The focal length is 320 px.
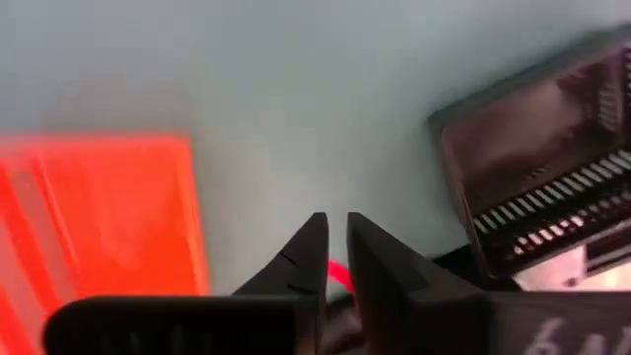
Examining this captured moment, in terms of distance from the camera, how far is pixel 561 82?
0.661ft

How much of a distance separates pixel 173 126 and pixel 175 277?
0.369 ft

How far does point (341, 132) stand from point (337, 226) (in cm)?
6.8

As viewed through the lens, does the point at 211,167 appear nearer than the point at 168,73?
No

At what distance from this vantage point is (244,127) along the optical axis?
200mm

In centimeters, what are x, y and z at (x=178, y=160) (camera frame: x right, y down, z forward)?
(-8.6, -1.0, 20.4)

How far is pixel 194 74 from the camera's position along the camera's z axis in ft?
0.611

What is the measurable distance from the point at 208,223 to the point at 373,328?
16.7 cm

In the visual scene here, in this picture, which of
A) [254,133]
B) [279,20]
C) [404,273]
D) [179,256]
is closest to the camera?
[404,273]

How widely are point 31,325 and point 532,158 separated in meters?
0.385

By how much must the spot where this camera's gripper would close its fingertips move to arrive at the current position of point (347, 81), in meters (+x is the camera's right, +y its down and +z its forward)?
(0.010, -0.076, 0.085)

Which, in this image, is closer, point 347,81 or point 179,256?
point 347,81

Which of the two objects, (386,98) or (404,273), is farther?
(386,98)

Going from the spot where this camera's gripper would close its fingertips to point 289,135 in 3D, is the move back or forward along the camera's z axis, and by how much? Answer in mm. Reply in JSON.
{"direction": "forward", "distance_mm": 94}

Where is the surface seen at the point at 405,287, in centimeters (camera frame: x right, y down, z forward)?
(1.7, 2.1, 6.0)

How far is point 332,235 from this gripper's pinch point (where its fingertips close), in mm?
125

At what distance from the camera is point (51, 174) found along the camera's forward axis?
0.201 meters

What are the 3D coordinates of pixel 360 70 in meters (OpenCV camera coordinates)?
(0.028, -0.063, 0.192)

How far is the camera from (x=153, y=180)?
8.17 inches

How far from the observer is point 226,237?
227 mm

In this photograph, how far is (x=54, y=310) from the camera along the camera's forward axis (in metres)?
0.237

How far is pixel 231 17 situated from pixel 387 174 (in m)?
0.136

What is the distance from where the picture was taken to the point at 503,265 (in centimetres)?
21.4

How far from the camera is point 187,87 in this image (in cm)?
18.9

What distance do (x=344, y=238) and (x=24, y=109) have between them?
0.705 feet

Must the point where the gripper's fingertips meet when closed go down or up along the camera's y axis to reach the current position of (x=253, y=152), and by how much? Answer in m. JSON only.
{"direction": "up", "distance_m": 0.034}

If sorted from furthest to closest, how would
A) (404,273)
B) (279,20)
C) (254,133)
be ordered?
1. (254,133)
2. (279,20)
3. (404,273)
